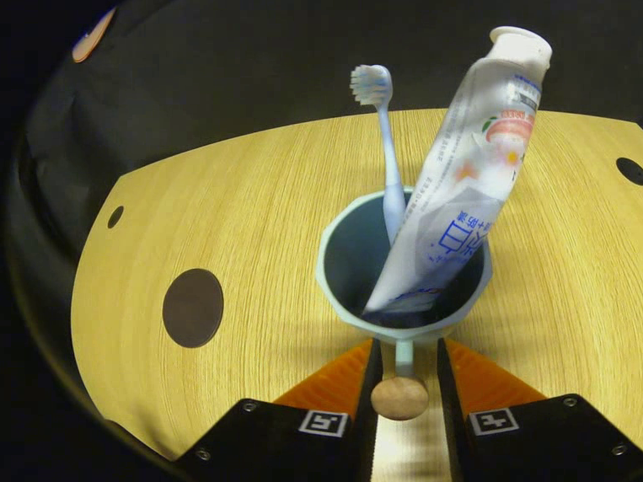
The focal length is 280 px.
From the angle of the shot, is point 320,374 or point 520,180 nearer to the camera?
point 320,374

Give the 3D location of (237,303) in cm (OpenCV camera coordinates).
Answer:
(-8.1, 6.4, 23.6)

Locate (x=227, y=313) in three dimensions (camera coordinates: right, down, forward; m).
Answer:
(-0.091, 0.074, 0.234)

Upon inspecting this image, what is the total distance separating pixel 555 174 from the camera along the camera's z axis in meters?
0.192

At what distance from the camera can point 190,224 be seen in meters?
0.319

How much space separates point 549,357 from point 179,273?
1.194ft

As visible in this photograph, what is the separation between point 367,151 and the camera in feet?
0.946

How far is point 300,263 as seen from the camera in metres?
0.236

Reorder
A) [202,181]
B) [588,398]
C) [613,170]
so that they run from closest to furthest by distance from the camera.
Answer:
[588,398] < [613,170] < [202,181]

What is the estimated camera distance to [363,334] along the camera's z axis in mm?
187

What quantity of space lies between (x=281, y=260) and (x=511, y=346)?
0.670 feet

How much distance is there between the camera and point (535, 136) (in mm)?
225

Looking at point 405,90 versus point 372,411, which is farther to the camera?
point 405,90

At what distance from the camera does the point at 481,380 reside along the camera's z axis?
0.088 m

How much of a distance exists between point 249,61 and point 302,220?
23.8 cm

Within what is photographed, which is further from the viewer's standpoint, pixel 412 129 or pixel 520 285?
pixel 412 129

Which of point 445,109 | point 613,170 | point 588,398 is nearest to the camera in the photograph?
point 588,398

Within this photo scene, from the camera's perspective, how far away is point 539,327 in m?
0.139

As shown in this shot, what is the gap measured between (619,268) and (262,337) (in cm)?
32.1

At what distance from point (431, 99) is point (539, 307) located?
30.4 cm

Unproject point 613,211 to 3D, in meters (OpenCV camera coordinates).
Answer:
(0.282, -0.030, 0.145)

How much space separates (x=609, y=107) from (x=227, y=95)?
1.840 ft

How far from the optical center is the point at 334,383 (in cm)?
10.7
